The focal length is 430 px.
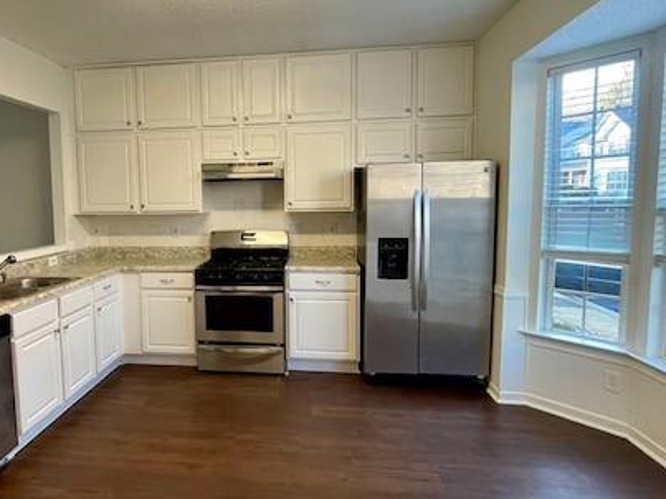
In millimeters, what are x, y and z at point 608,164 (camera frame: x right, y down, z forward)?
(1596, -519, 2910)

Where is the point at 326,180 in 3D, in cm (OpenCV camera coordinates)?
(-10, -59, 369)

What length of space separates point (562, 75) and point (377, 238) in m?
1.55

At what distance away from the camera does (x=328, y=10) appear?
9.01 ft

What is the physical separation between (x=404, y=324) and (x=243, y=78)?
238cm

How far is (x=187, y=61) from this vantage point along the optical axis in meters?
3.47

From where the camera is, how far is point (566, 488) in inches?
93.1

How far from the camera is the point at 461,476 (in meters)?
2.38

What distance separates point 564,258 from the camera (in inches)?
123

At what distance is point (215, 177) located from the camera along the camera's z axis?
3566mm

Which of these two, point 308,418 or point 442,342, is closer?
point 308,418

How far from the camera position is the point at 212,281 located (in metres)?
3.35

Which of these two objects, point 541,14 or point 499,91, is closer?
point 541,14

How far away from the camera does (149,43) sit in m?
3.04

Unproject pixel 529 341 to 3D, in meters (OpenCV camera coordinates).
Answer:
(1.27, 0.61, 3.23)

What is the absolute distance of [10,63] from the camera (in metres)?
2.71

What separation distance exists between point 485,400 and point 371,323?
0.92 m

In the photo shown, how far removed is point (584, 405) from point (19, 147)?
502 centimetres

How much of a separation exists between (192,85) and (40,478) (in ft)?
9.91

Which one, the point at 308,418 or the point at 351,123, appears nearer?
the point at 308,418

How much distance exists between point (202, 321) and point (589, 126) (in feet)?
9.76
